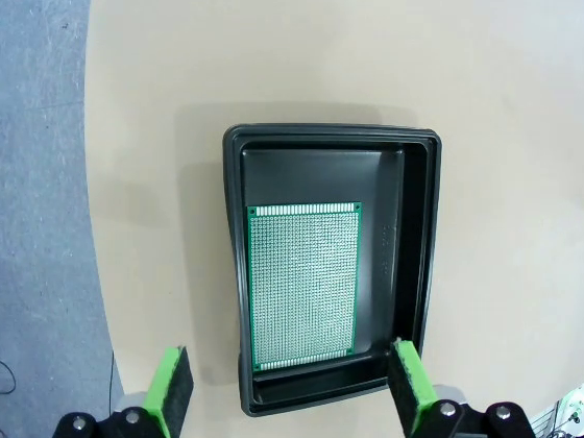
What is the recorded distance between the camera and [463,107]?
27.3 cm

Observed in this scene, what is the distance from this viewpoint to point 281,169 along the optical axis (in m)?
0.230

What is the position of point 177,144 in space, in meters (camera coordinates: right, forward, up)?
(-0.069, 0.217, 0.045)

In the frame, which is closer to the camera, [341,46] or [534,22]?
[341,46]

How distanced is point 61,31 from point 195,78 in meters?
1.018

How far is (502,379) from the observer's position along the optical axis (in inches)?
14.01

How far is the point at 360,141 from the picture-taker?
8.64 inches

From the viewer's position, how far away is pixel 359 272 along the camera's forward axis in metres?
0.262

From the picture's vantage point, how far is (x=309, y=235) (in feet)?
0.805

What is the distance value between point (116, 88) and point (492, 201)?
0.305 m

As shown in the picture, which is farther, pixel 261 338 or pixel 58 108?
pixel 58 108

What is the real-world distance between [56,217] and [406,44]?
3.488 feet

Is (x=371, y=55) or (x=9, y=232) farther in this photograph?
(x=9, y=232)

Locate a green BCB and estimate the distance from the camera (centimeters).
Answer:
[302,284], 25.2 centimeters

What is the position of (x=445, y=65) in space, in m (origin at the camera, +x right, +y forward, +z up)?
(0.120, 0.262, 0.122)

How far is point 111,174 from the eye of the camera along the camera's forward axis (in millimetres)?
208

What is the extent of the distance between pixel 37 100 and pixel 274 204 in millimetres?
1040

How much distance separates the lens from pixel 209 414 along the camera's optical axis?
25.5cm
